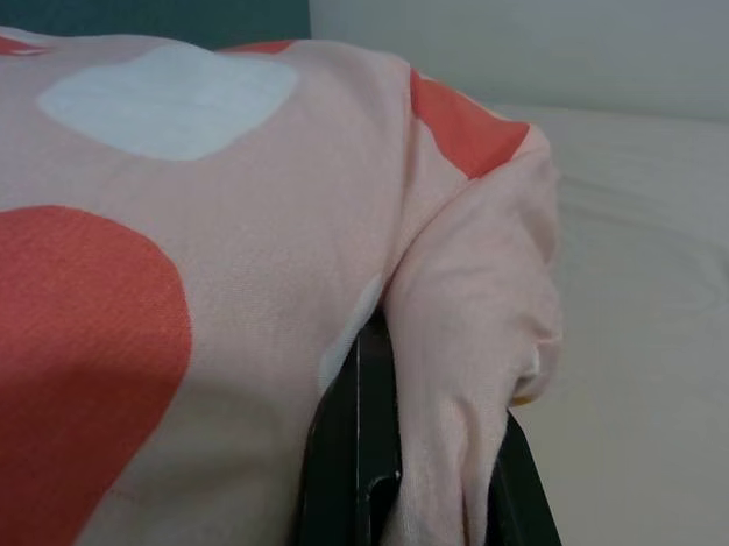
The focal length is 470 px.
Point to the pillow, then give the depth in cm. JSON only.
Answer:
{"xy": [224, 225], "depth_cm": 7.8}

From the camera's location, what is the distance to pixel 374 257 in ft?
0.311

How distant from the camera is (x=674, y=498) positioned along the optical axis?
1.258ft

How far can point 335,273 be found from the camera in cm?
8.7

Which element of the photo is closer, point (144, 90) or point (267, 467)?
point (267, 467)

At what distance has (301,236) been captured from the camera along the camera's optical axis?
85 millimetres

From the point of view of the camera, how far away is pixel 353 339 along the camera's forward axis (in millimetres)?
87

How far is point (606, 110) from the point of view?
90.5 centimetres

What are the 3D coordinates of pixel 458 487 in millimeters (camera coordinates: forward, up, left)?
(62, -28, -12)

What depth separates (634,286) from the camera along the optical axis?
1.789ft

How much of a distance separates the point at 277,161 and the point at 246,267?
0.028 meters

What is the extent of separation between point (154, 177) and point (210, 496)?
0.052m

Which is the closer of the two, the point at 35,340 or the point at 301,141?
the point at 35,340

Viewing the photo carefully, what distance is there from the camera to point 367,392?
0.241ft

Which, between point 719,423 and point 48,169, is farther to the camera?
point 719,423

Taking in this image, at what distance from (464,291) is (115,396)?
58mm

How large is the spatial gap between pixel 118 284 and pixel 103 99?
0.047 metres

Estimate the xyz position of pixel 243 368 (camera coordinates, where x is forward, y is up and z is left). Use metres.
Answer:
(0.070, -0.014, 0.018)
